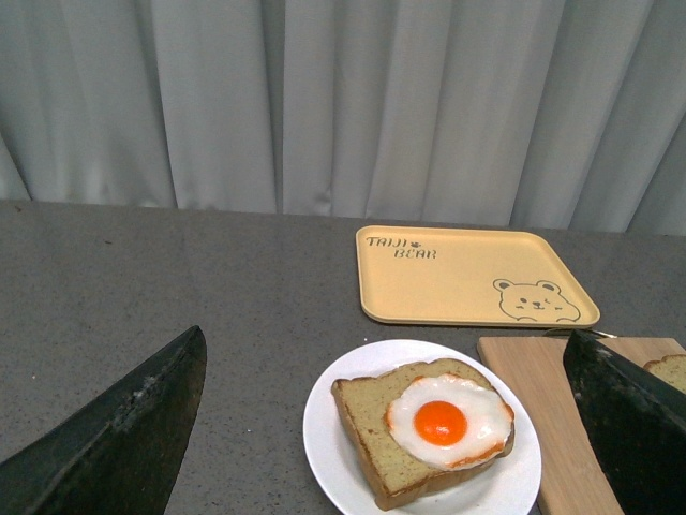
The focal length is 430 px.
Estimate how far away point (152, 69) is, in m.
0.633
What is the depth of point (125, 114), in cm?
65.3
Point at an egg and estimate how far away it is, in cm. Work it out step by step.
Location: (451, 423)
Edge pixels: (399, 398), (503, 448)
Span in the image = √((503 - 399)² + (448 - 398)²) = 115 px
Actual span ≈ 8.8 cm
Distance = focal length × actual span / span in the image = 430 × 8.8 / 115 = 32.9 cm
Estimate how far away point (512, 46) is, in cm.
58.9
